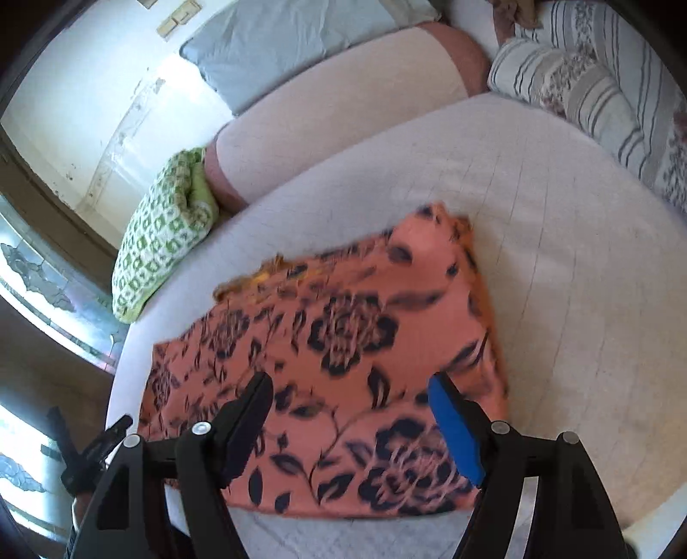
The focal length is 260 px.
> How far does the spot at x=364, y=366 lie from the point of view of this shot?
A. 34 cm B. 11 cm C. 61 cm D. 19 cm
D. 19 cm
> does the spot at x=305, y=443 sit closer to the lens than the spot at x=337, y=342 does
A. No B. Yes
B. Yes
> Range to the spot at x=400, y=106?
A. 70 cm B. 46 cm
B. 46 cm
